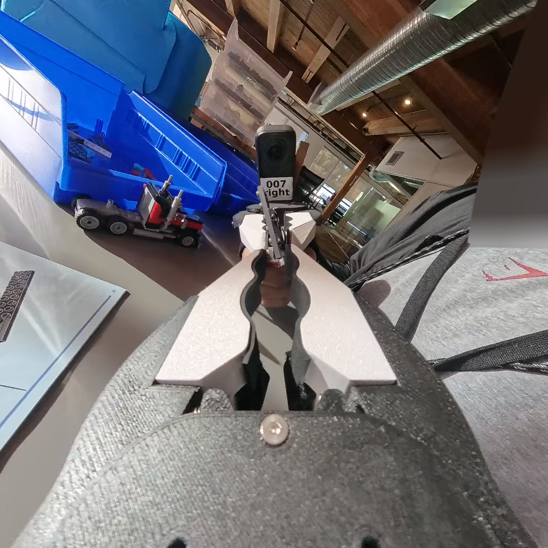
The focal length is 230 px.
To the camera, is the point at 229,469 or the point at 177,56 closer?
the point at 229,469

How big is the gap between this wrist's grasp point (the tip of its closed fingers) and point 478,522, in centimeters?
13.2

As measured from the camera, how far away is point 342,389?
6.3 centimetres

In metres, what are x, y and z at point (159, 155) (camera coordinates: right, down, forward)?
(-0.203, -0.210, 0.409)

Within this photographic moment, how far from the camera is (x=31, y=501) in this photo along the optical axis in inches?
3.63

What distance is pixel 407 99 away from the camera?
171.24 inches

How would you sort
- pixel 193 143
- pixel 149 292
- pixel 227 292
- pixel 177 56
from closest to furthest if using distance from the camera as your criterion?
pixel 227 292
pixel 149 292
pixel 193 143
pixel 177 56

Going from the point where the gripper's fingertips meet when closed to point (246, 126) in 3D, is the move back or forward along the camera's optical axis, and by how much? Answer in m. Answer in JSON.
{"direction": "forward", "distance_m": 1.424}

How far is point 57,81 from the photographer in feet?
1.19

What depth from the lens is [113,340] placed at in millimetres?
160

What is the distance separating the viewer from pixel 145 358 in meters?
0.07

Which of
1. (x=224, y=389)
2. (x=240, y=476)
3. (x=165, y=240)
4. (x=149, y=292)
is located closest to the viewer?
(x=240, y=476)

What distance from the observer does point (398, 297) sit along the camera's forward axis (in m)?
0.27

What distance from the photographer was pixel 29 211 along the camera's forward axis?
20.6 cm

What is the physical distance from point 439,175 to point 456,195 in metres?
5.28

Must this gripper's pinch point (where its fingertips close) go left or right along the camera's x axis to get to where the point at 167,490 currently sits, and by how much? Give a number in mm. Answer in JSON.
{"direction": "left", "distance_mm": 20}

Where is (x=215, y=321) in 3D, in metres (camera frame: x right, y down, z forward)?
(-0.021, 0.017, 0.083)

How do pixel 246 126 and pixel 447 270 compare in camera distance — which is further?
pixel 246 126

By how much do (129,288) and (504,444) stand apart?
30.5cm

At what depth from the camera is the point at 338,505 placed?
1.59 inches

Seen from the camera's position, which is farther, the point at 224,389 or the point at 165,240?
the point at 165,240

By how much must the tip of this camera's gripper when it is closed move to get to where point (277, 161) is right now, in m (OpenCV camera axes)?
(0.004, -0.113, 0.112)

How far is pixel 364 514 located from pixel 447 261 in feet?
0.93

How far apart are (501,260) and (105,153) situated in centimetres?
55.4

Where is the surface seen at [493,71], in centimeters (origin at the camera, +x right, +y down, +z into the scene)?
(289.8, -266.8, 303.4)

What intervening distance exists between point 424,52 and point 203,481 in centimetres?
338.7

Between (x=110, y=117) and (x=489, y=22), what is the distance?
264.1 centimetres
